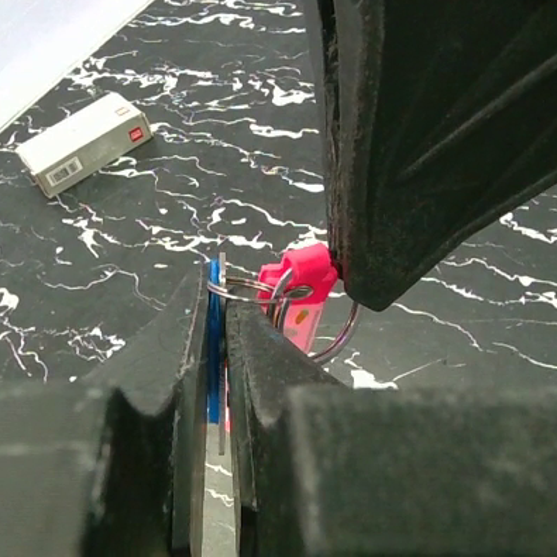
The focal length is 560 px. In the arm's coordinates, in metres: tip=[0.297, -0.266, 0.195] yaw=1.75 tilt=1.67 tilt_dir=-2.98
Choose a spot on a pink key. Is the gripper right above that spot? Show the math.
Pink key: pixel (295, 289)
Spot straight below the gripper: (295, 521)
Gap right in the image ≈ 0.021 m
Gap up in the image ≈ -0.009 m, ignoring height (the point only appears above the landing spot because of the viewpoint)
Image right, in the arm's axes = (cos(yaw), sin(yaw)) = (cos(1.75), sin(1.75)) = (-0.178, 0.984)
Image up, in the arm's axes = (-sin(yaw), cos(yaw)) = (-0.984, -0.178)
Move = gap right × image right + gap up × image up = 0.021 × (-0.178, 0.984) + (-0.009) × (-0.984, -0.178) = (0.005, 0.022) m
Goal = tip + move = (0.297, -0.266) + (0.005, 0.022) = (0.302, -0.244) m
Length of the move = √(0.005² + 0.022²) = 0.023 m
Lined up (within 0.02 m)? 0.023 ≥ 0.02, so no
